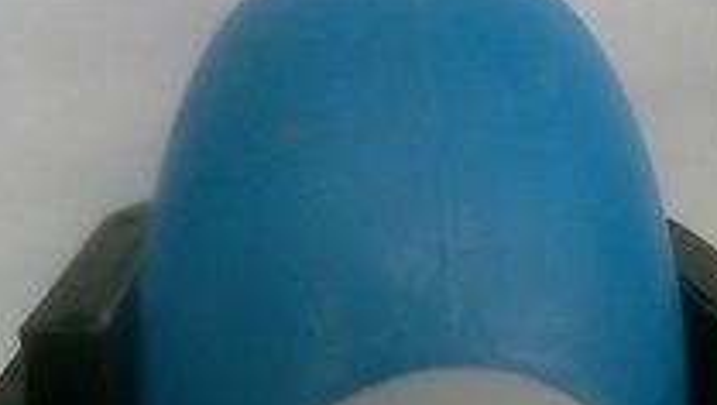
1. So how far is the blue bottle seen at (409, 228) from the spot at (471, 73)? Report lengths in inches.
Approx. 0.8 inches.
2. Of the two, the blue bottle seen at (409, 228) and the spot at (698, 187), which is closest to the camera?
The blue bottle seen at (409, 228).
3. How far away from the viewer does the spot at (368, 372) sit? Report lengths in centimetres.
Approx. 6.9 centimetres.
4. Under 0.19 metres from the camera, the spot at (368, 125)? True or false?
True.
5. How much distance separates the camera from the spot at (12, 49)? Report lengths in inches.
Approx. 9.5 inches.
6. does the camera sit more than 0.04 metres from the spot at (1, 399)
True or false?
True.
